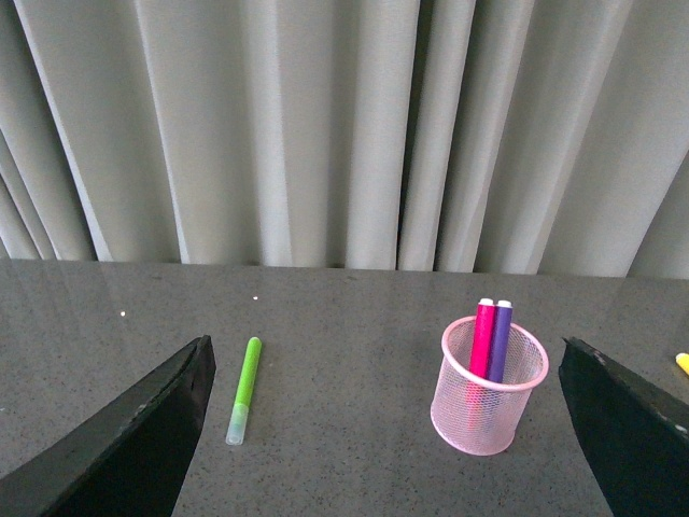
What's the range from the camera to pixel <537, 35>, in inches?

20.6in

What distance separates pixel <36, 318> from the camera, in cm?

53.5cm

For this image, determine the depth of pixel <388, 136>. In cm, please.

55.4cm

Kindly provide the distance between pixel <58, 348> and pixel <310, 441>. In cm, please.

31.9cm

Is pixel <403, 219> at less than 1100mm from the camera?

Yes

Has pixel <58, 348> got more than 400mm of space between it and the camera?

Yes

